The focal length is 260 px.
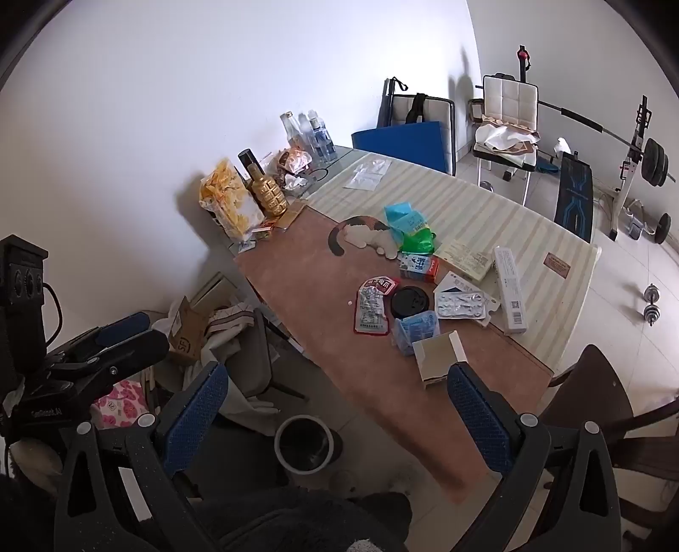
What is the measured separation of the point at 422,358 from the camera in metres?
0.421

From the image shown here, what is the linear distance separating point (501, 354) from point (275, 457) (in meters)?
1.123

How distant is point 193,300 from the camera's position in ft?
3.583

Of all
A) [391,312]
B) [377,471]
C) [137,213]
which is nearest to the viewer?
[391,312]

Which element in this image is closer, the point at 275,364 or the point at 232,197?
the point at 232,197

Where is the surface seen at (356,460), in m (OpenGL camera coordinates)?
(0.089, -0.778, -1.019)

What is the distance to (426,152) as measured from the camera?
3.738 feet

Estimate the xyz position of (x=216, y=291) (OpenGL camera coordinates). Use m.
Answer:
(-0.559, -0.012, -1.133)

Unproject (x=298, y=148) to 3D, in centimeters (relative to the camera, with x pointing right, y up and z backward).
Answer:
(-16.6, 60.5, -101.7)

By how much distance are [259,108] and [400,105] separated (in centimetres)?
76.5

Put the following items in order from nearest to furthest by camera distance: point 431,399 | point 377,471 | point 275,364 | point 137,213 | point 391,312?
point 431,399 < point 391,312 < point 137,213 < point 377,471 < point 275,364

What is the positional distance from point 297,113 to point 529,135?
1.444 meters

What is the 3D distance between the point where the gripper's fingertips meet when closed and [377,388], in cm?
40.7

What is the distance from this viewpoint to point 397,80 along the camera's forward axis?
1.080 m

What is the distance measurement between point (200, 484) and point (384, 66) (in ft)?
6.554

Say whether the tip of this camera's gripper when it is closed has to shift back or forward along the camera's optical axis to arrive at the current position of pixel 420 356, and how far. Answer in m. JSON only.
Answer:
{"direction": "forward", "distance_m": 0.296}

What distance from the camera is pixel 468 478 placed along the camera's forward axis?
341 mm

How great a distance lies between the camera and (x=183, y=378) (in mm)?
932

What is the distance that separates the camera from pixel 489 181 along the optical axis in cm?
175.2

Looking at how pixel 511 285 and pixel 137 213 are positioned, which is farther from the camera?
pixel 137 213

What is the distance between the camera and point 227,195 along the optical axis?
775 mm

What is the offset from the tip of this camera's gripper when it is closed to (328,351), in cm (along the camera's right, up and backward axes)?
(-2.0, -10.0, -44.3)

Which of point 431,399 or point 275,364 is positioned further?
point 275,364

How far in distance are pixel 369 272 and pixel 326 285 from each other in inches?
4.48

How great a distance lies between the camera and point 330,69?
891 millimetres

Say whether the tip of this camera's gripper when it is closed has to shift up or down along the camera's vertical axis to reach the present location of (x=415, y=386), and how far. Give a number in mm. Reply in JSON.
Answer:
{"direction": "down", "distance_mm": 152}

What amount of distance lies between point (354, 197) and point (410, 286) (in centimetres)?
41.4
